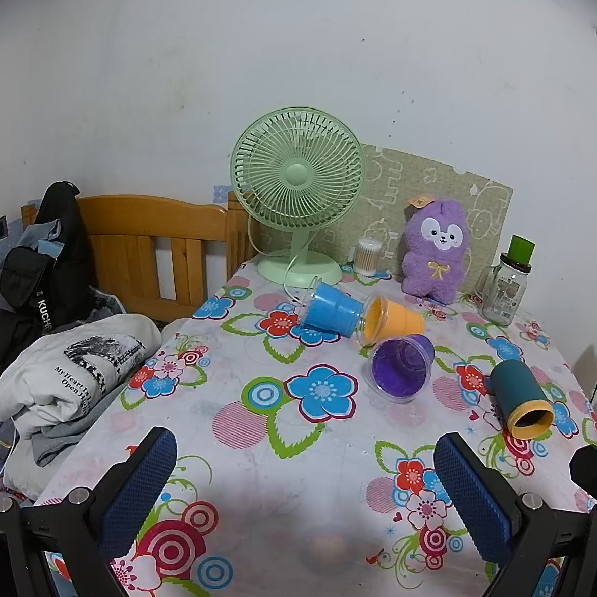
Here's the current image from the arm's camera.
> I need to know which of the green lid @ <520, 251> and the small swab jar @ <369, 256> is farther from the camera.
small swab jar
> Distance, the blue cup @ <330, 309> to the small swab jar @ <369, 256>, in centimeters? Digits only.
28.0
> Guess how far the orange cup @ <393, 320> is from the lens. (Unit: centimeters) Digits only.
40.9
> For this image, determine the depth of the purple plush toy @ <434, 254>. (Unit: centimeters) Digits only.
56.6
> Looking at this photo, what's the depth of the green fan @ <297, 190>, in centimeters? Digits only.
44.3
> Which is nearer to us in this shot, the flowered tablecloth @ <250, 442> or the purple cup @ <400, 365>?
flowered tablecloth
